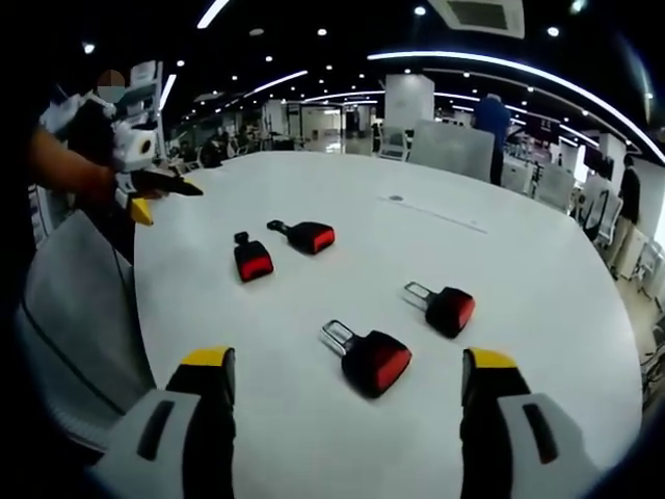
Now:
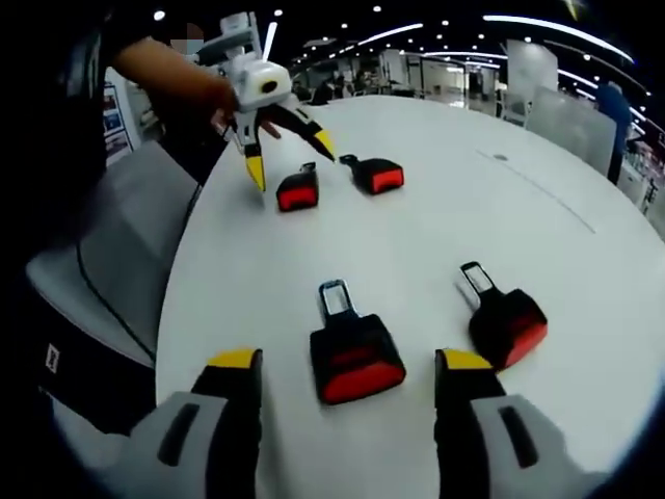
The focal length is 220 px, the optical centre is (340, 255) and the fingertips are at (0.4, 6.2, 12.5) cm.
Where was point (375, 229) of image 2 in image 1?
[329, 279]
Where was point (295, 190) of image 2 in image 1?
[252, 262]
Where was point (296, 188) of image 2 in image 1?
[253, 260]
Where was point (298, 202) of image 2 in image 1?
[257, 271]
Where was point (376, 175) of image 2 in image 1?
[315, 238]
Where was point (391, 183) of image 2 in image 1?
[326, 242]
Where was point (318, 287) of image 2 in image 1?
[322, 329]
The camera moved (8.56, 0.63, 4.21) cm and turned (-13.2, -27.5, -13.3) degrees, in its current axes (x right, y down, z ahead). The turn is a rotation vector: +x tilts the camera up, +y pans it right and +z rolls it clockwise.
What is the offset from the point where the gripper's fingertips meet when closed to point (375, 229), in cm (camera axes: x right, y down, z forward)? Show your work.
Same point in image 1: (329, 279)
Lens distortion: small
Without the rotation = (329, 279) rotated by (13.2, 27.5, 13.3) degrees = (441, 237)
Shift in x = 441 - 375 = 66 px
Pixels from centre = 441 - 340 = 101 px
Depth = (focal length · move right - pixels from centre · move ahead) / shift = (220 · 8.56 - 101 · 4.21) / 66 = (1883.2 - 425.21) / 66 = 1457.99 / 66 = 22.1 cm
Right of the camera = (x - centre x) · depth / focal length = (375 - 340) · 22.1 / 220 = 3.5 cm
Down from the camera = (y - centre y) · depth / focal length = (229 - 255) · 22.1 / 220 = -2.6 cm
From the fingertips = (right, down, depth) - fingertips = (3.5, -2.6, 22.1) - (0.4, 6.2, 12.5) = (3.1, -8.8, 9.6) cm
Would closing now pinch that exact spot? no
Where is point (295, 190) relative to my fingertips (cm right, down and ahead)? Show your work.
Same point in image 1: (252, 262)
Lens distortion: small
Without the rotation = (252, 262) rotated by (13.2, 27.5, 13.3) degrees = (367, 204)
Shift in x = 367 - 295 = 72 px
Pixels from centre = 367 - 340 = 27 px
Depth = (focal length · move right - pixels from centre · move ahead) / shift = (220 · 8.56 - 27 · 4.21) / 72 = (1883.2 - 113.67) / 72 = 1769.53 / 72 = 24.6 cm
Right of the camera ≈ -5.3 cm
Down from the camera ≈ -7.6 cm
From the fingertips = (right, down, depth) - fingertips = (-5.3, -7.6, 24.6) - (0.4, 6.2, 12.5) = (-5.7, -13.8, 12.1) cm
Would closing now pinch that exact spot? no
